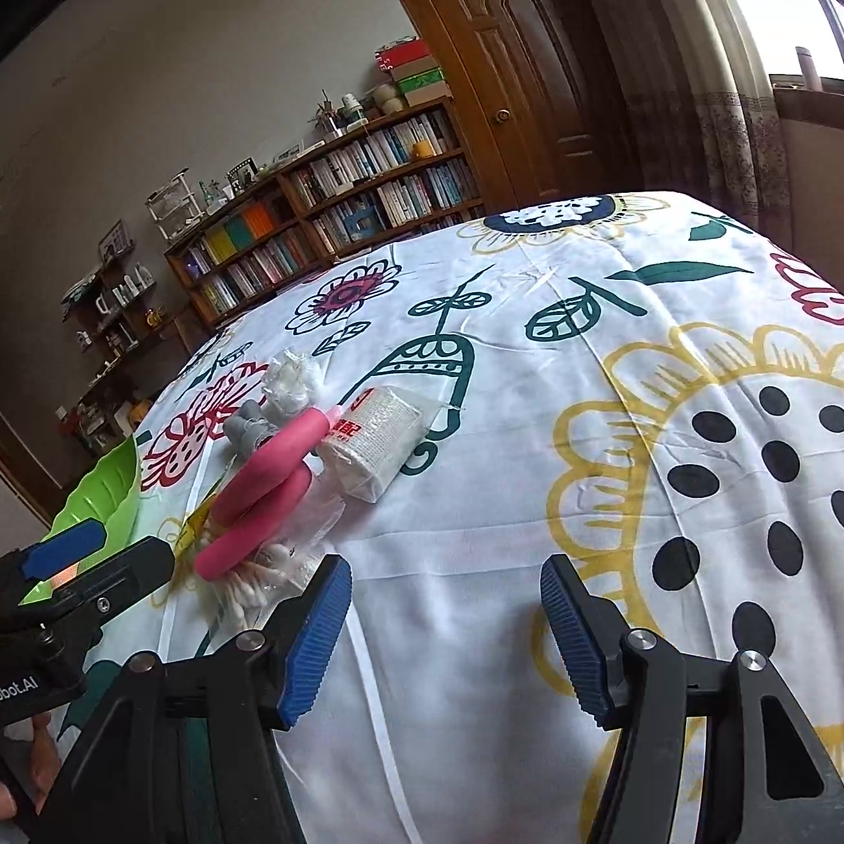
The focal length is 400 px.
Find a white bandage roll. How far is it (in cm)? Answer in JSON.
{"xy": [375, 448], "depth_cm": 16.8}
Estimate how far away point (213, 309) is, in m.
1.839
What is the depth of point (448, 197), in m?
1.513
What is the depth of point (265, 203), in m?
1.495
